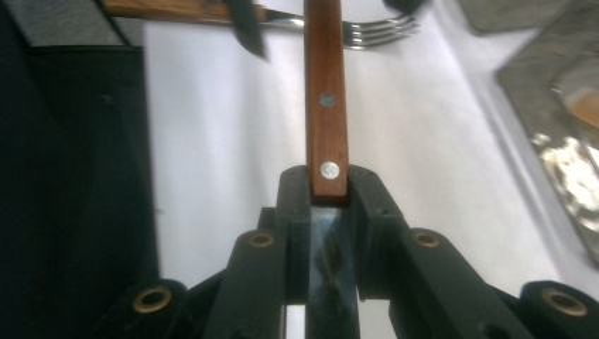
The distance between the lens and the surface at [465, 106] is 21.2 cm.
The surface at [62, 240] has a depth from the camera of 16.0 cm.
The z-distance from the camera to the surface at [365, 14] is 22.8 cm.
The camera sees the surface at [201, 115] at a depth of 18.0 cm.
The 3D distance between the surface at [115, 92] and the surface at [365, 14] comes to 21.8 cm.
